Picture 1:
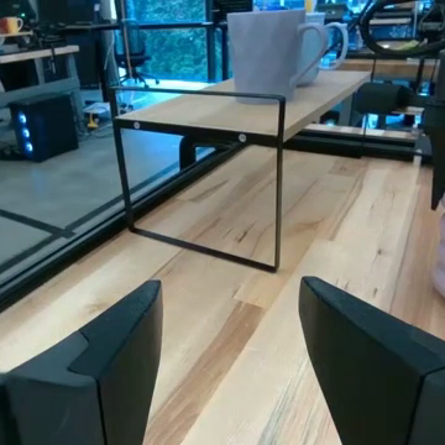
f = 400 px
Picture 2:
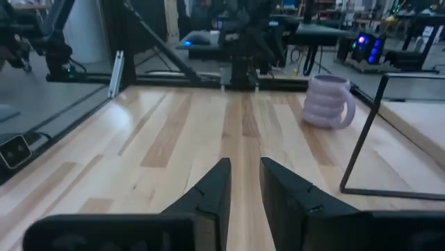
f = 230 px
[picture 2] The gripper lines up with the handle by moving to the right.
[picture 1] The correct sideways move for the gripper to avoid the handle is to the left.
